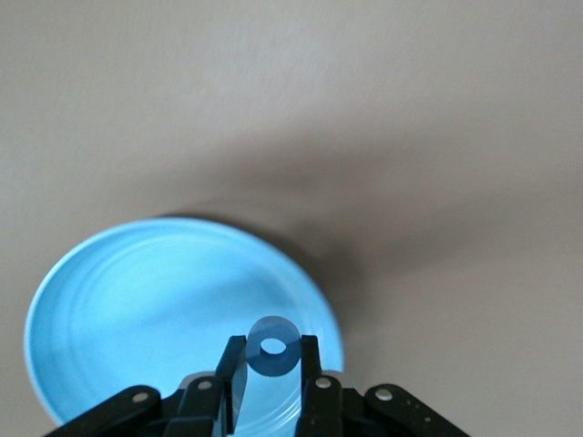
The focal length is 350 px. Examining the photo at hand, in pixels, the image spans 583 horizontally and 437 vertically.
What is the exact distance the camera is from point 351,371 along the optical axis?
24.9 cm

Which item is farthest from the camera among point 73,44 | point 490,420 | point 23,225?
point 490,420

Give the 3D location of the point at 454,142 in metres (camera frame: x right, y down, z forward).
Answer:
(0.093, -0.046, 0.204)

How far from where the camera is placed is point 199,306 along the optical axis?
225mm

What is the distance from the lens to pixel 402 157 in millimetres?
206

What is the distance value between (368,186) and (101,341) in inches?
7.89

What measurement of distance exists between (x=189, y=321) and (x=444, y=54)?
0.721 ft

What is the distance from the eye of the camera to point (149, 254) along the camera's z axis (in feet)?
0.70

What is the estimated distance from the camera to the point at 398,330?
0.24 meters

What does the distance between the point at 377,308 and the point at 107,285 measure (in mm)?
174

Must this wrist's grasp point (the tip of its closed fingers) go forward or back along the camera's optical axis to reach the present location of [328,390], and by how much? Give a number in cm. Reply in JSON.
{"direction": "back", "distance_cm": 5.1}

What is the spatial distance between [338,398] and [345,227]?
12.2 centimetres

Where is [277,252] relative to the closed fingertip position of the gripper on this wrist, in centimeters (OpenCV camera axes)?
(0.1, -4.5, 3.9)

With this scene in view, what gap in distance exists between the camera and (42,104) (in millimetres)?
195

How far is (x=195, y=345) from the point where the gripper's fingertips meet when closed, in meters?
0.09

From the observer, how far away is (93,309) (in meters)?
0.23

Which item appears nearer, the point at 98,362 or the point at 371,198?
the point at 371,198

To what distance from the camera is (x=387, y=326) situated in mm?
239

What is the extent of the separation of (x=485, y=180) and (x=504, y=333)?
111 mm

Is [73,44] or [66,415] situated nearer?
[73,44]

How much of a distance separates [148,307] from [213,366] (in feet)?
0.19

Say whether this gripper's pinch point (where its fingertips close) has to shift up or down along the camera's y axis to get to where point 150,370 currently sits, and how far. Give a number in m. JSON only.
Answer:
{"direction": "down", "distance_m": 0.039}

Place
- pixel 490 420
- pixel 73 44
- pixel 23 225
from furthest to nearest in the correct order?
pixel 490 420, pixel 23 225, pixel 73 44

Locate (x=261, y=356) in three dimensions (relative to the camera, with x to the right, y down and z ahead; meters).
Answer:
(-0.013, 0.056, 0.146)

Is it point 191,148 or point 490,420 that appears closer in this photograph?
point 191,148

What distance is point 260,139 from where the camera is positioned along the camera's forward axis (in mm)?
202

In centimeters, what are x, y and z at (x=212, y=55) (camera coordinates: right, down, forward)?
(-4.4, -9.0, 18.9)
